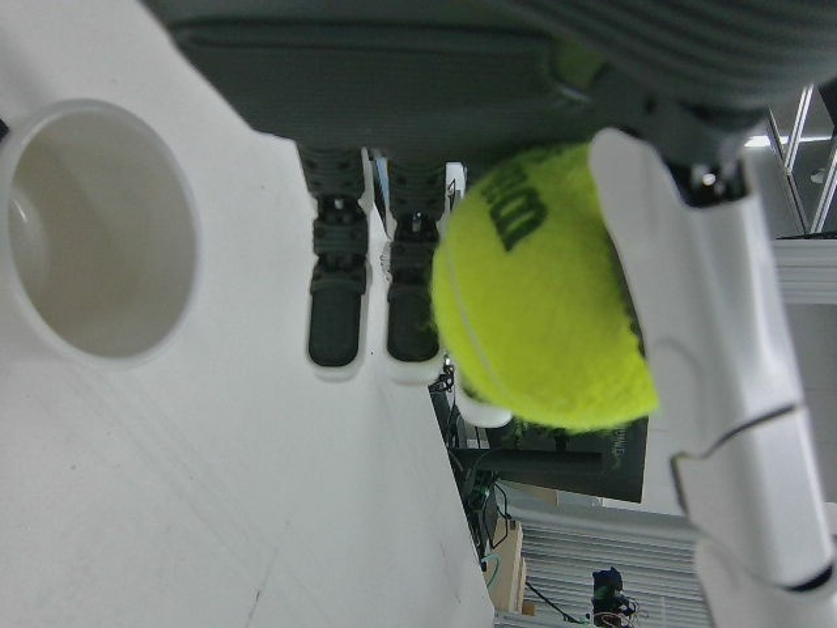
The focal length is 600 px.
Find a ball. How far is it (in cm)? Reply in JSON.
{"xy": [532, 308], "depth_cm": 10.1}
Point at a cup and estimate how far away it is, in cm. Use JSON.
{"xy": [97, 208], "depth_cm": 27.1}
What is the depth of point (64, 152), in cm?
24.8
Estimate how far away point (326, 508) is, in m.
0.596
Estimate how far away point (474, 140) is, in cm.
9.7
